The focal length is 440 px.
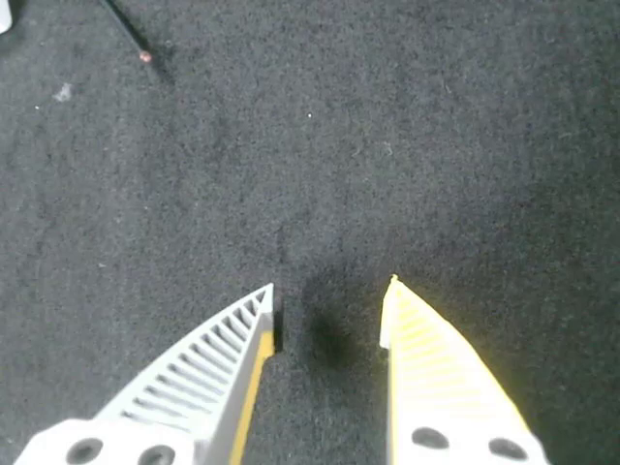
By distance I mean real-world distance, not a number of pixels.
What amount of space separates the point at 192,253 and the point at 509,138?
0.107m

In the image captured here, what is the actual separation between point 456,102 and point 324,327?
0.270 feet

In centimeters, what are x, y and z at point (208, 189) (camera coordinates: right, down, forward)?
(-3.1, -1.3, 14.9)

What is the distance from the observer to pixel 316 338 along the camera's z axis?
0.138 metres

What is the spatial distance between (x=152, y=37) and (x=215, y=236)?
0.077 meters

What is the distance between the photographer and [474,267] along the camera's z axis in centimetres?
13.3

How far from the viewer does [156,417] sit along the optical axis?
0.263 feet

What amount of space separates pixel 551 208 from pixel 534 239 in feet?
0.035

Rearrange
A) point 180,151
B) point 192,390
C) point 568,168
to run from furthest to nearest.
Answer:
point 180,151
point 568,168
point 192,390

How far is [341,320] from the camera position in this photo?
0.451 feet

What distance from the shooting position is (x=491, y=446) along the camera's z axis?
0.072 meters

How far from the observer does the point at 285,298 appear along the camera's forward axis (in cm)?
14.1

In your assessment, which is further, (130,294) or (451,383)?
(130,294)

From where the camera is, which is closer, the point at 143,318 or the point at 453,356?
the point at 453,356

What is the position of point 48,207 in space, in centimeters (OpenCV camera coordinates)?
(-9.0, -0.7, 15.8)

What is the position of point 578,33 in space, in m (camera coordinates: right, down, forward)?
(0.086, -0.060, 0.134)

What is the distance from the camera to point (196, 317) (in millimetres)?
145

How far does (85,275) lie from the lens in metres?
0.153

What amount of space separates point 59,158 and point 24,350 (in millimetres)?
69

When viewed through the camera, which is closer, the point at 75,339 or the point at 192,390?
the point at 192,390

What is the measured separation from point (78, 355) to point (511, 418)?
134 millimetres

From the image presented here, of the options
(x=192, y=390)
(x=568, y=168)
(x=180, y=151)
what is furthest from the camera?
(x=180, y=151)

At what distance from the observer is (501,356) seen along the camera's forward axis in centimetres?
12.9
